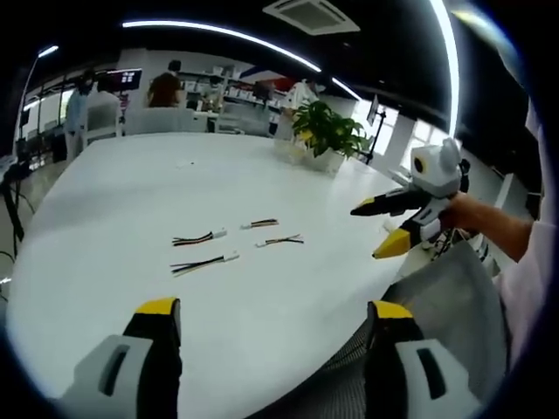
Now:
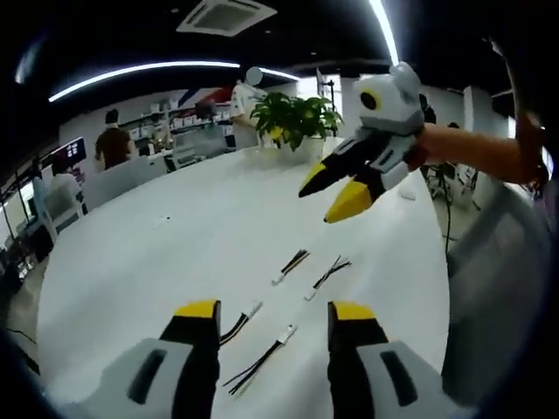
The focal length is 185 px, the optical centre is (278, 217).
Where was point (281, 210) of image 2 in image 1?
[277, 192]
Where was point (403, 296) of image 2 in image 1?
[329, 282]
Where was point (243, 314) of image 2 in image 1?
[210, 232]
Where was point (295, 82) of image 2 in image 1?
[356, 101]
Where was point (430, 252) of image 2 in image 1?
[376, 271]
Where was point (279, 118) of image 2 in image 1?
[316, 124]
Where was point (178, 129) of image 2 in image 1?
[231, 98]
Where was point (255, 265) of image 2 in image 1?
[236, 213]
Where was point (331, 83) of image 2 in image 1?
[383, 114]
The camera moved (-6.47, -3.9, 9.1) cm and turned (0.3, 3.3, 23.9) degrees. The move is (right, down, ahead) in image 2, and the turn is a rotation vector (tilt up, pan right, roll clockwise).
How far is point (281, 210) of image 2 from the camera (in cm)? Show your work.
Match in image 1: (277, 192)
Lens distortion: small
Without the rotation = (277, 192) rotated by (-0.3, -3.3, -23.9) degrees = (257, 198)
Parallax in x = 257 - 281 = -24 px
Pixels from centre = 257 - 278 = -21 px
Depth = (focal length × move right - pixels from centre × move ahead) / parallax = (185 × (-6.47) - (-21) × 9.1) / (-24) = (-1196.95 - (-191.1)) / (-24) = -1005.85 / (-24) = 41.9 cm
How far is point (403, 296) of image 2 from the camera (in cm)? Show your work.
Match in image 1: (329, 282)
Lens distortion: too large to triangulate
Depth by eye ≈ 18.6 cm
